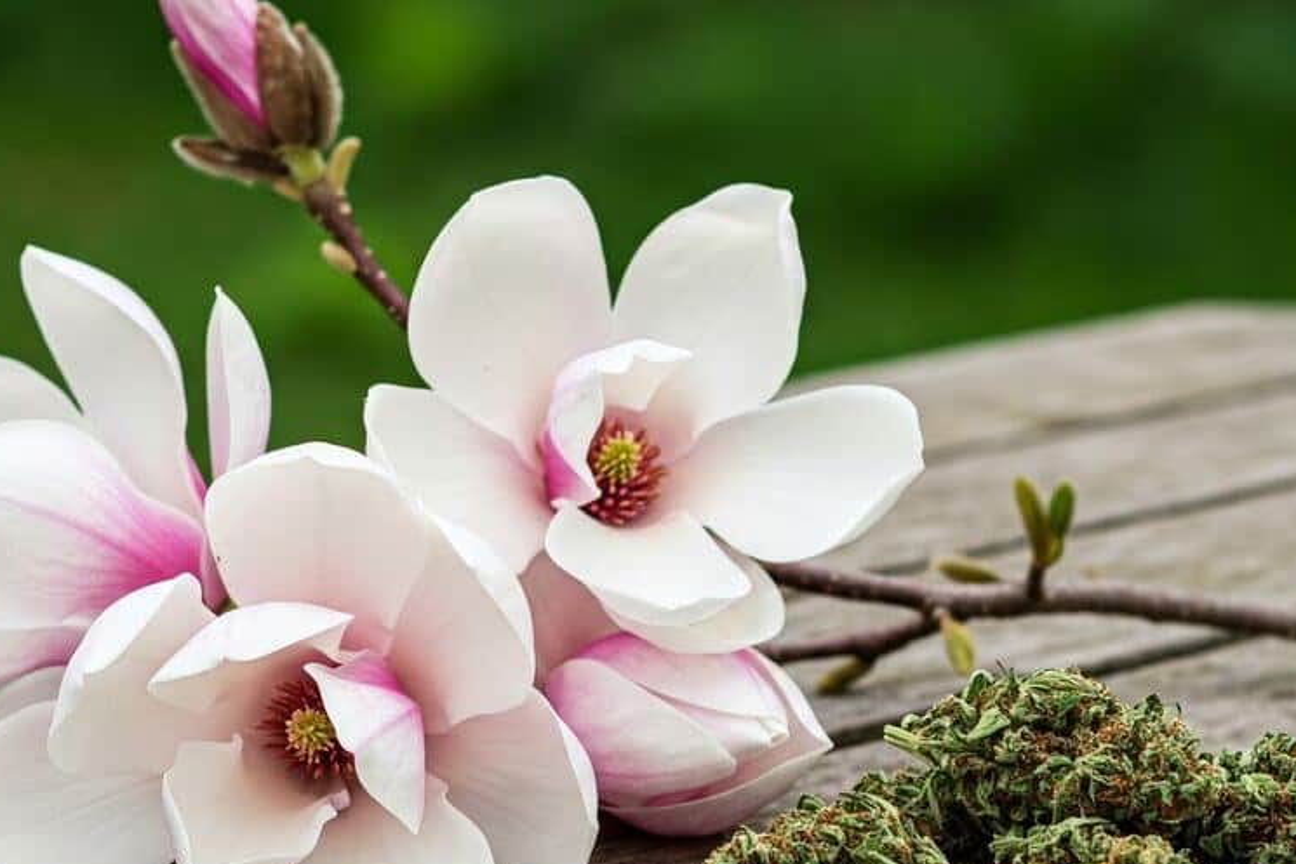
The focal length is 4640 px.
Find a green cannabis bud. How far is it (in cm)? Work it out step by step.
Location: (1062, 757)
Edge pixels: (884, 732), (1225, 781)
Size in pixels = √((1225 − 884)² + (781 − 732)²) = 345 px
True size ≈ 6.9 cm
Distance from the camera = focal length × true size ÷ size in pixels = 4640 × 6.9 ÷ 345 = 92.8 cm
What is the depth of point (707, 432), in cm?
99.8
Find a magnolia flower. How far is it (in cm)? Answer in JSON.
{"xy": [294, 720], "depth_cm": 94.7}
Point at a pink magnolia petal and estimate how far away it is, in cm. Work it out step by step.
Location: (508, 305)
Edge pixels: (477, 419), (547, 176)
Size in pixels = √((547 − 477)² + (419 − 176)²) = 253 px
True size ≈ 5.3 cm
Distance from the camera = focal length × true size ÷ size in pixels = 4640 × 5.3 ÷ 253 = 97.2 cm
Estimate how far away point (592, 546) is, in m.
0.96
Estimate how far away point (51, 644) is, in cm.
96.6
